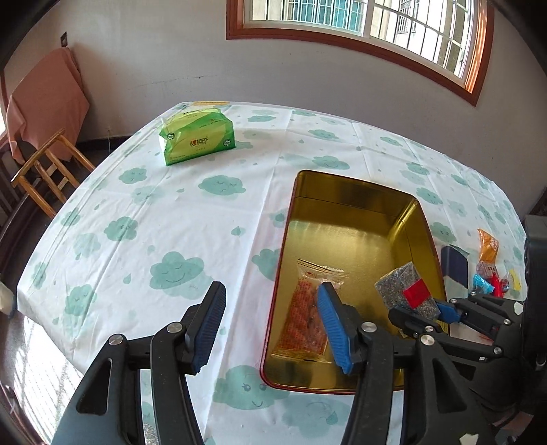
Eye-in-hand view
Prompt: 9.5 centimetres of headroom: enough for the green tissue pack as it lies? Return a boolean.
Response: True

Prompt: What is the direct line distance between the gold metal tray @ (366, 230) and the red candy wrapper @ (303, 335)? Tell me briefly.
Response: Approximately 16.8 centimetres.

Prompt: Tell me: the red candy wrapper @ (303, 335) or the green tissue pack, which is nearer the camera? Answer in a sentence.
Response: The red candy wrapper sits closer.

